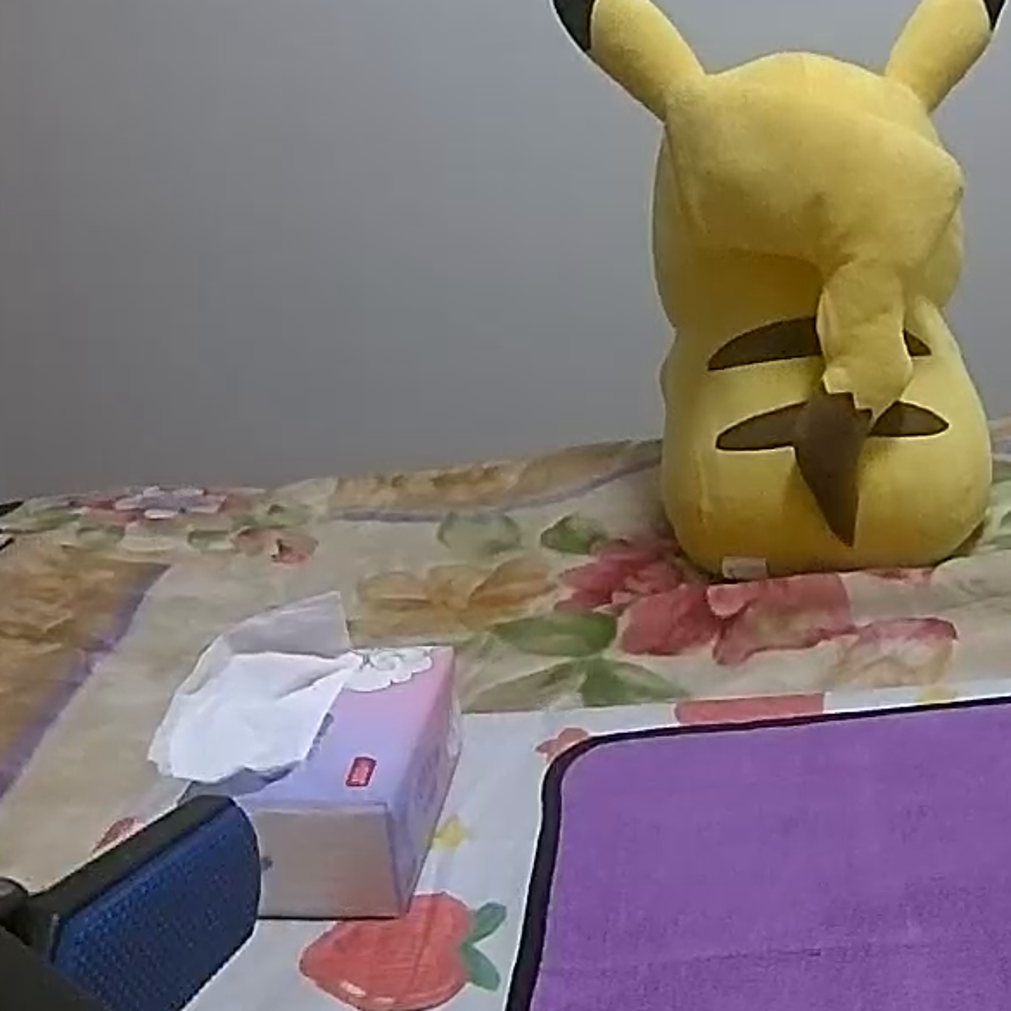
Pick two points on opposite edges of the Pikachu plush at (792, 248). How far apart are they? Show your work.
Real size ≈ 35.3 cm
Edge pixels: (784, 53), (807, 569)
Size in the image = √((807 - 784)² + (569 - 53)²) = 517 px
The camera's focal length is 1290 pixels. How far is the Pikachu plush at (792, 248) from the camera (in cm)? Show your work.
Distance from the camera = focal length × real size / size in the image = 1290 × 35.3 / 517 = 88.1 cm
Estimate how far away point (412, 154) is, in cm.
177.4
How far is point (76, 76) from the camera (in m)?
1.707
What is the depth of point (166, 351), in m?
1.844
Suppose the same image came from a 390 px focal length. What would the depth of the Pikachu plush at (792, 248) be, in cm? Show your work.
Distance from the camera = focal length × real size / size in the image = 390 × 35.3 / 517 = 26.6 cm
